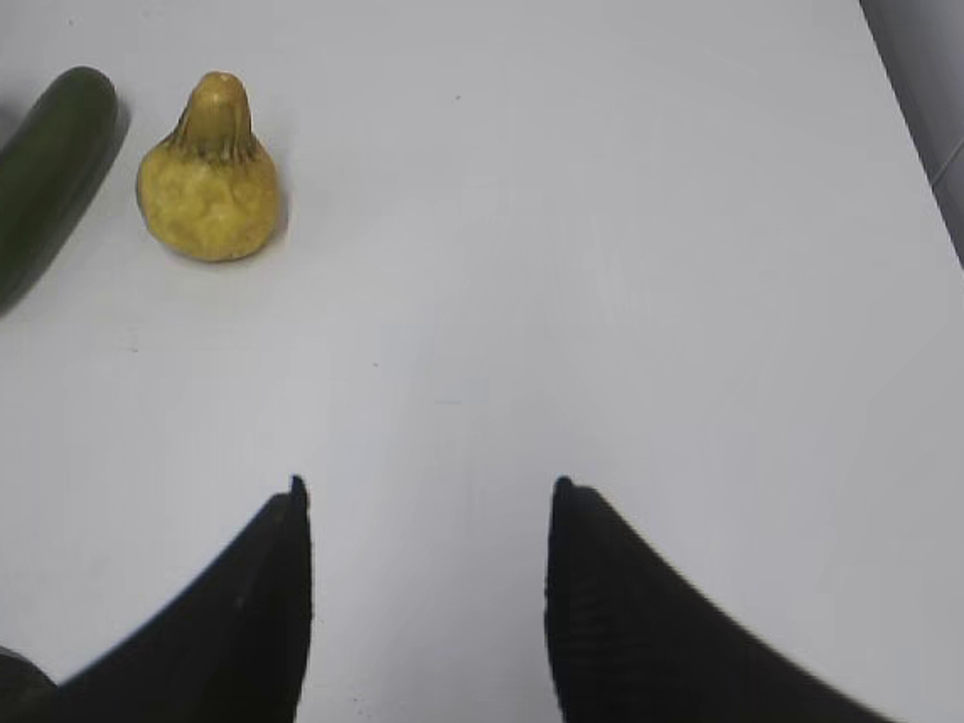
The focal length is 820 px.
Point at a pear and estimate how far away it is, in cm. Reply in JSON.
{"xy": [211, 171], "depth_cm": 38.4}
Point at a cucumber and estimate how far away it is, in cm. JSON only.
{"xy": [16, 201], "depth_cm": 39.6}
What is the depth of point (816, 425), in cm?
39.5
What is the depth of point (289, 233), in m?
0.446
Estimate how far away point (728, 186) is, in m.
0.485
